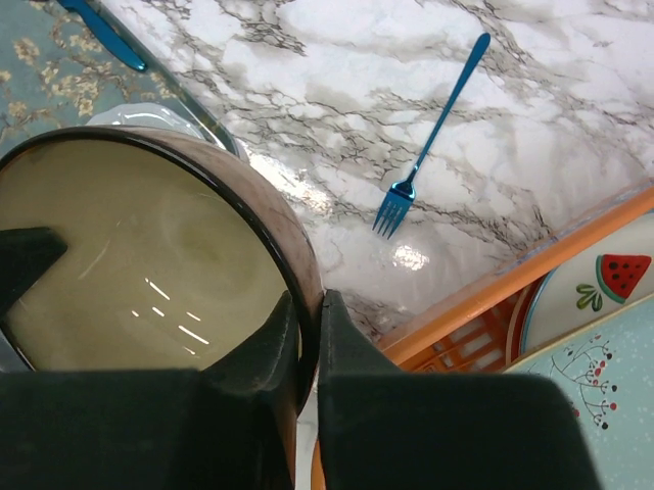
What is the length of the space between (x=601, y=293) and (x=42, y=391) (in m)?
0.319

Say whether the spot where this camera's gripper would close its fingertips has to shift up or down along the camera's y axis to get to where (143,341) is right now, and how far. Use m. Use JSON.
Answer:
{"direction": "down", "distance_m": 0.023}

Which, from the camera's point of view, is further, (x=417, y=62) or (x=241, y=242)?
(x=417, y=62)

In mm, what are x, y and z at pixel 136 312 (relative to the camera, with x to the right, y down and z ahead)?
(-89, 30, 183)

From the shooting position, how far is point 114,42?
385 millimetres

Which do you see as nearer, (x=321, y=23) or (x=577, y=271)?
(x=577, y=271)

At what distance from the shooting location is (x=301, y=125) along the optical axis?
378mm

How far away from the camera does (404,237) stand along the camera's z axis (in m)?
0.366

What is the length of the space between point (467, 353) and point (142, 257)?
0.891ft

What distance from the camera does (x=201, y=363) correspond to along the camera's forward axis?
7.19 inches

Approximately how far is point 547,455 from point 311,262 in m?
0.111

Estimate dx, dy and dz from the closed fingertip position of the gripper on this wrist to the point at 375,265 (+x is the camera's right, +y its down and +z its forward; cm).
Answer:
(4.8, -0.3, 21.8)

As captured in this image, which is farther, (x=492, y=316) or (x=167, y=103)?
(x=167, y=103)

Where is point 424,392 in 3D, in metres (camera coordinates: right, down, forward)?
(0.008, 0.012, 0.033)

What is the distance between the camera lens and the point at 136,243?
17.9 cm

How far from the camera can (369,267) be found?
0.367 meters

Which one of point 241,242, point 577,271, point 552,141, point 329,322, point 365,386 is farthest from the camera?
point 552,141

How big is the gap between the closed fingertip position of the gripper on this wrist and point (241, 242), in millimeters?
47

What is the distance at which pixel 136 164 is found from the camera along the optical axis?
0.150 metres

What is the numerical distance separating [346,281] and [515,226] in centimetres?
16.0

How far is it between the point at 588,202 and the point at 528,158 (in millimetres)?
65

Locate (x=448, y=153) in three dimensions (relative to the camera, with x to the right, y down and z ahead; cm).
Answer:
(10.9, -8.6, 36.8)

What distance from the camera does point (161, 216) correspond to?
0.176 m

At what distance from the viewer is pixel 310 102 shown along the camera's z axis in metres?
0.379

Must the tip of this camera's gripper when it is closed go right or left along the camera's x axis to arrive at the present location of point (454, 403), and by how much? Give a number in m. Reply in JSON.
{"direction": "right", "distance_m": 0.016}

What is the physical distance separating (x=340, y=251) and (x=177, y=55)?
0.250m

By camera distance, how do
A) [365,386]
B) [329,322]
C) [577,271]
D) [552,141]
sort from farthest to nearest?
[552,141], [577,271], [329,322], [365,386]
